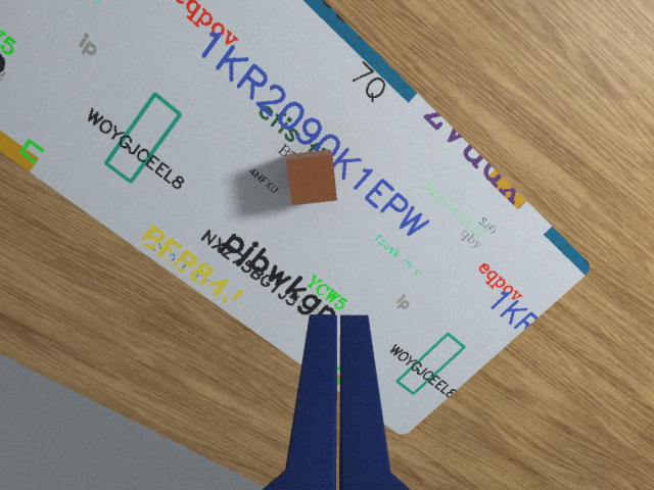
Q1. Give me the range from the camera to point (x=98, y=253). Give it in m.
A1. 0.355 m

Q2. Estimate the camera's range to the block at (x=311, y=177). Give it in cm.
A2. 30.7 cm

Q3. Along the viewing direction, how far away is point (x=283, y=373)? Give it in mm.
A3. 399 mm

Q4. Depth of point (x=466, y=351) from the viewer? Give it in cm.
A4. 39.8 cm

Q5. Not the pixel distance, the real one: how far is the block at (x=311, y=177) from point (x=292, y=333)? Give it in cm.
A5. 15.2 cm

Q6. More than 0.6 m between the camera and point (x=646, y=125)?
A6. nope

